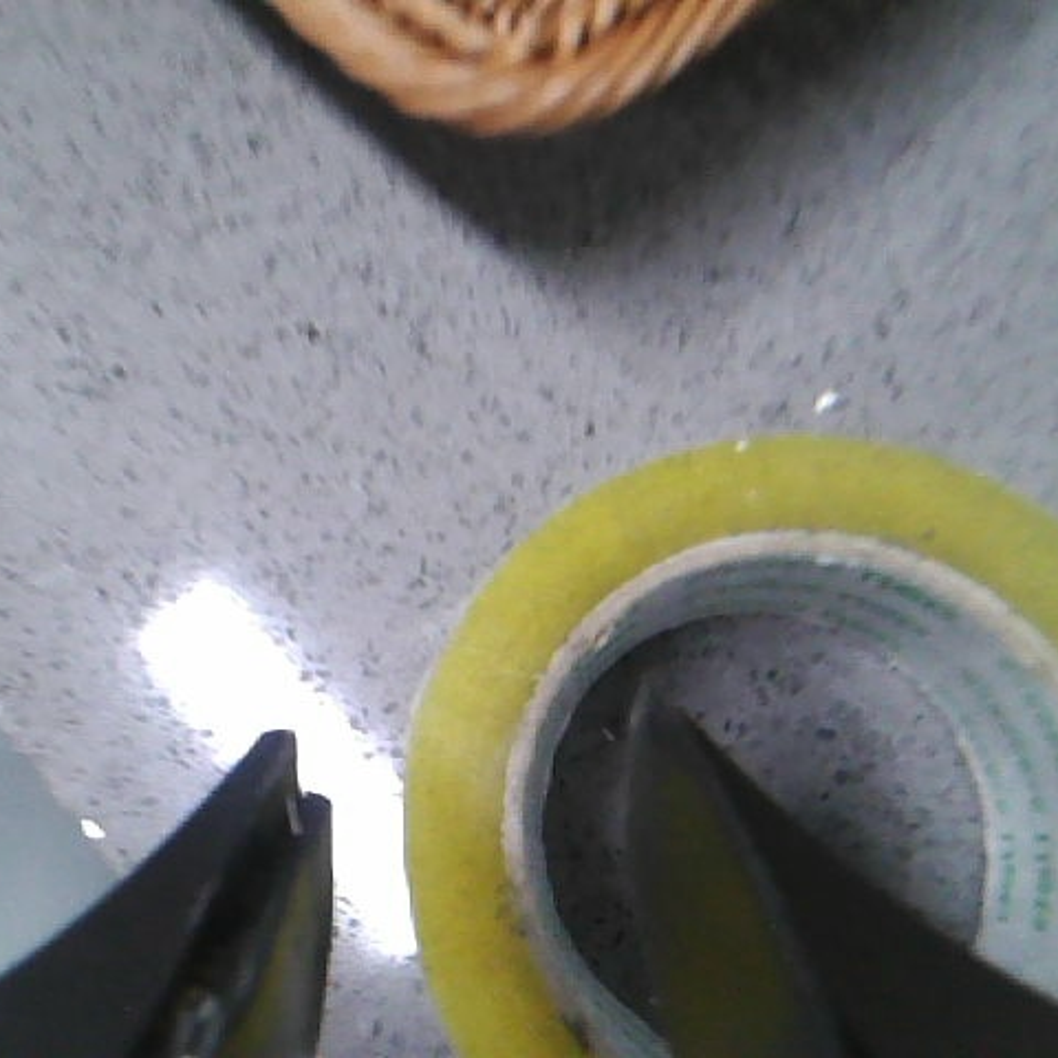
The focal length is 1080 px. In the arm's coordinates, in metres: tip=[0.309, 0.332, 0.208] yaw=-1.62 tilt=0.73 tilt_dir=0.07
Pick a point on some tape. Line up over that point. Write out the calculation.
Tape: pixel (878, 538)
Where the gripper would land: (506, 826)
Offset right in the image ≈ 0.053 m
Offset up in the image ≈ 0.037 m
Image right, in the arm's axes = (cos(yaw), sin(yaw)) = (cos(-1.62), sin(-1.62)) = (-0.049, -0.999)
Image up, in the arm's axes = (-sin(yaw), cos(yaw)) = (0.999, -0.049)
Move = offset right × image right + offset up × image up = 0.053 × (-0.049, -0.999) + 0.037 × (0.999, -0.049) = (0.034, -0.055) m
New position = tip + move = (0.309, 0.332) + (0.034, -0.055) = (0.343, 0.277) m
Distance to move = √(0.034² + (-0.055)²) = 0.065 m
Lined up to begin with (within 0.02 m)? 0.065 ≥ 0.02, so no
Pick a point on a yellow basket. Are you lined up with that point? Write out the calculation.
Yellow basket: pixel (490, 67)
Where the gripper would land: (506, 826)
Offset right in the image ≈ 0.003 m
Offset up in the image ≈ 0.108 m
Image right, in the arm's axes = (cos(yaw), sin(yaw)) = (cos(-1.62), sin(-1.62)) = (-0.049, -0.999)
Image up, in the arm's axes = (-sin(yaw), cos(yaw)) = (0.999, -0.049)
Move = offset right × image right + offset up × image up = 0.003 × (-0.049, -0.999) + 0.108 × (0.999, -0.049) = (0.108, -0.008) m
New position = tip + move = (0.309, 0.332) + (0.108, -0.008) = (0.417, 0.324) m
Distance to move = √(0.108² + (-0.008)²) = 0.108 m
Lined up (within 0.02 m)? 0.108 ≥ 0.02, so no
